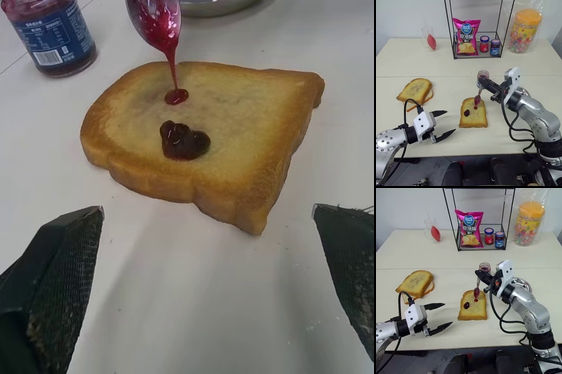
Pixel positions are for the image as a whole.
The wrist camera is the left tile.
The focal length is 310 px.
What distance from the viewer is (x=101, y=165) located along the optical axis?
0.190 meters

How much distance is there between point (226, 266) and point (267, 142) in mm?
67

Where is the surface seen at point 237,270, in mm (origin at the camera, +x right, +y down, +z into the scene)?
(24, 39, 147)

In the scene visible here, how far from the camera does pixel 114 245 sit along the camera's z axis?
0.165 metres

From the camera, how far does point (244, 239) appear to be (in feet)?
0.510

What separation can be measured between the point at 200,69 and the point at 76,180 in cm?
11.2

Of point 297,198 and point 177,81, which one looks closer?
point 297,198

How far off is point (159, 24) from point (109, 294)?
14.0 cm

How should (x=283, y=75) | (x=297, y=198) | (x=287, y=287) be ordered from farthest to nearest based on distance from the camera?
(x=283, y=75)
(x=297, y=198)
(x=287, y=287)

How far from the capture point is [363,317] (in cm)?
7.5

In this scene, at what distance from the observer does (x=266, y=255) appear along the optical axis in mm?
149

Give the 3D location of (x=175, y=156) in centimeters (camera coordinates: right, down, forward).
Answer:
(-0.6, -1.6, 16.3)

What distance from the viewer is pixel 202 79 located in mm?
208

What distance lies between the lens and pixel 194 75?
0.212 meters

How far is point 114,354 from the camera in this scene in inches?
5.20

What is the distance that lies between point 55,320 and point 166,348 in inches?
3.07

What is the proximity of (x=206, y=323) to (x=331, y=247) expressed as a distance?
70 millimetres

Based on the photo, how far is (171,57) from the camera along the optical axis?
174 mm

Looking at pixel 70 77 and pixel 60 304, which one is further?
pixel 70 77

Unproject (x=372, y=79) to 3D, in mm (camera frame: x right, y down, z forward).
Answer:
(126, -73, 211)

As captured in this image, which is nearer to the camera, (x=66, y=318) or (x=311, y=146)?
(x=66, y=318)

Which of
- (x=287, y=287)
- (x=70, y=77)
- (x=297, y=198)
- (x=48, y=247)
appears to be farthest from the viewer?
(x=70, y=77)
